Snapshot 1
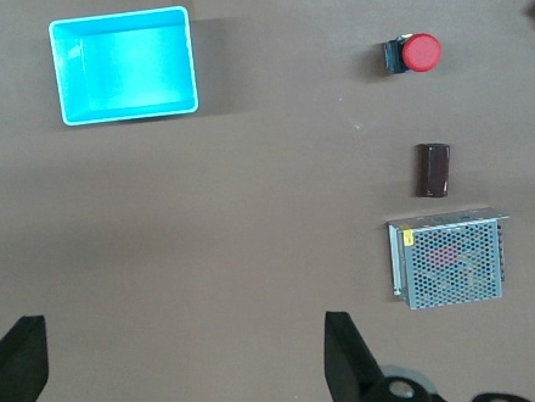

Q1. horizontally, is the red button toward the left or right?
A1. right

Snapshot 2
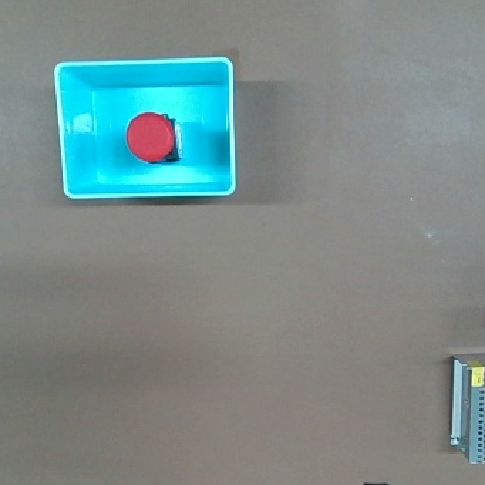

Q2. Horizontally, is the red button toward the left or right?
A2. left

